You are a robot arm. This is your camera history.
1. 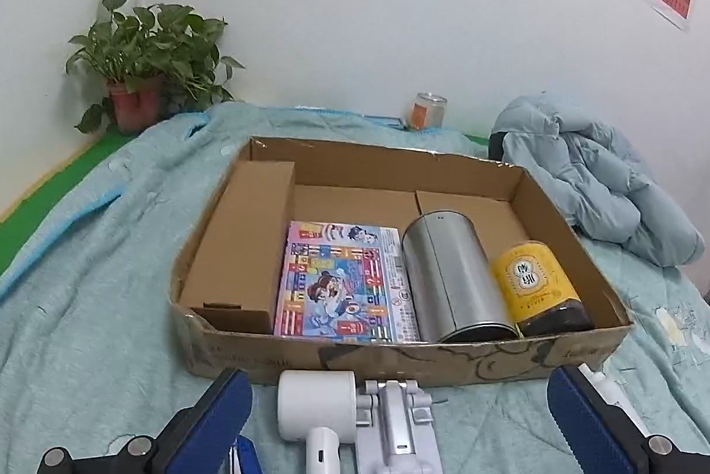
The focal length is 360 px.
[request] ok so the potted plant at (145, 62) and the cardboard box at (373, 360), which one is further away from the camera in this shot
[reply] The potted plant
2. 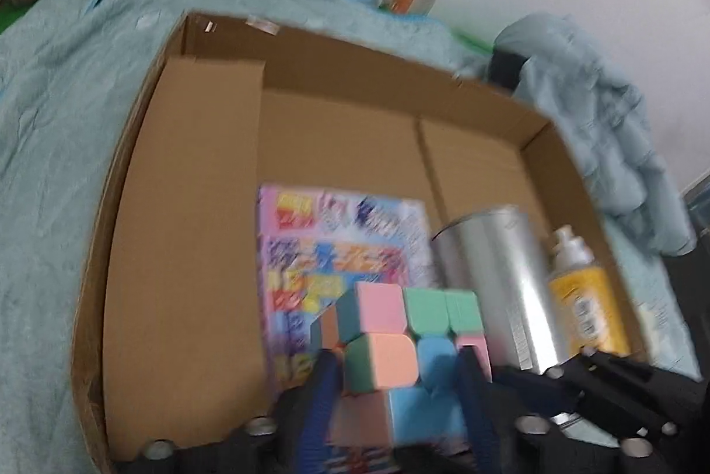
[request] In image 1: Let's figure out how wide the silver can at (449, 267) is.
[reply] 3.1 inches
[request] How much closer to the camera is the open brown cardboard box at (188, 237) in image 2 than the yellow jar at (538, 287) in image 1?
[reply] 6.5 inches
